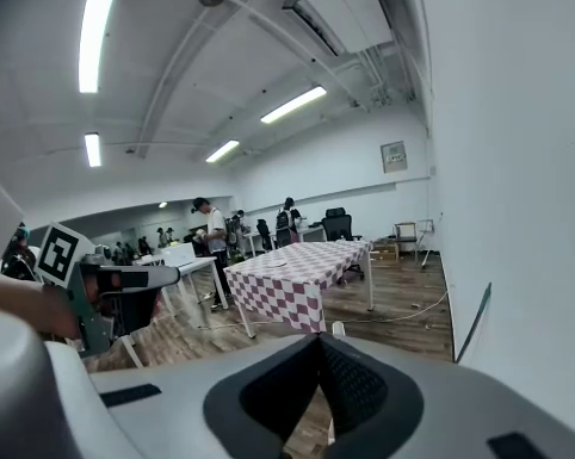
1. Depth to point <405, 224>, please. (Unit: feet) Digits only.
9.4
2. Can you tell if point <445, 242> is closer to the camera than point <394, 252>?
yes
3. 8 ft: is point <410, 210> farther than that from the camera?
yes
4. Depth of point <449, 209> from the viewer (feet)? Digits only.
4.6
